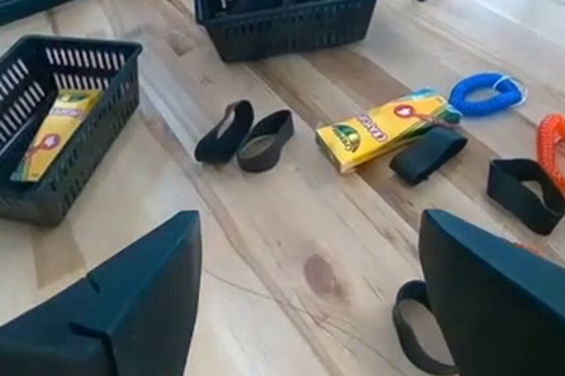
The orange coil at (x=557, y=133) is located 30.4 cm from the end effector's fingertips.
The horizontal offset in the image from the tool tip to the yellow packet at (x=74, y=101) is 16.8 cm to the left.
Moving straight along its axis, the tool tip reaches the level of the yellow packet at (x=74, y=101) after 29.2 cm.
